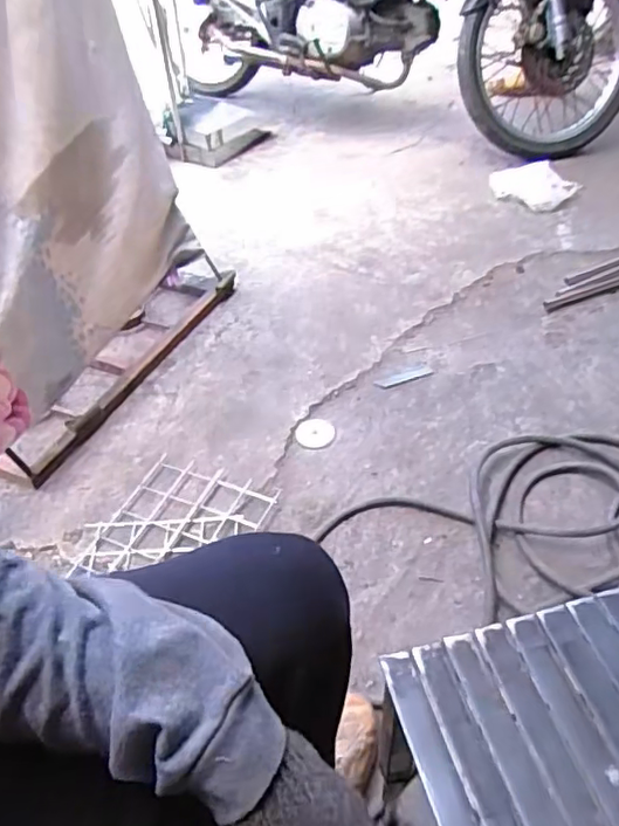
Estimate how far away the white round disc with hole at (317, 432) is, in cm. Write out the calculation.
Edges: (293, 434), (335, 434)
Real size: about 7.7 cm
Apparent size = 335 - 293 = 42 px
Focal length: about 650 px
Depth = focal length * real size / apparent size = 650 * 7.7 / 42 = 119.2 cm
